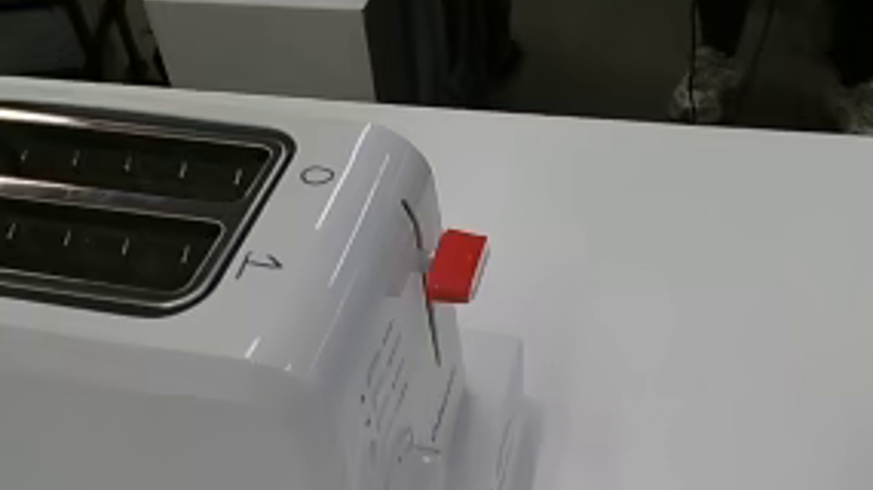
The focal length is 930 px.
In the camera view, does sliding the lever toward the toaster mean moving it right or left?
left
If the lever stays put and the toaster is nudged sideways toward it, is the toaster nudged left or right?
right
